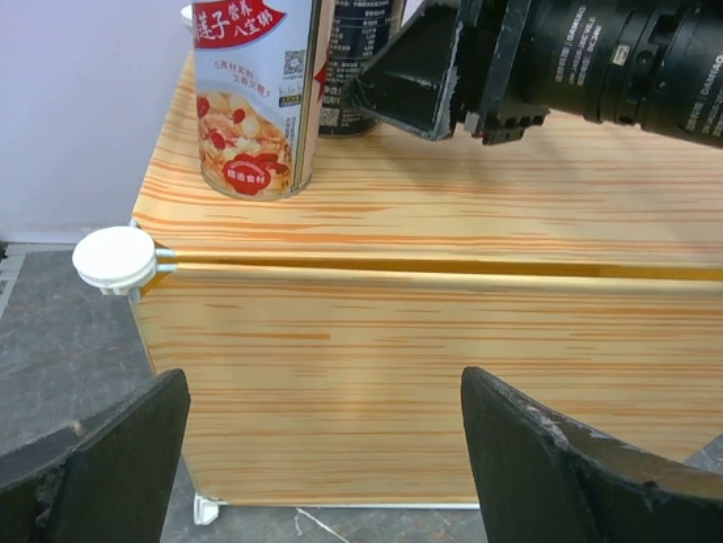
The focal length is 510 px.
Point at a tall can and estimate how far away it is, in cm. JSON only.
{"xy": [259, 47], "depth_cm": 22.0}
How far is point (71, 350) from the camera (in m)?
0.588
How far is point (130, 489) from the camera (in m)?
0.107
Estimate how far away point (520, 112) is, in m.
0.261
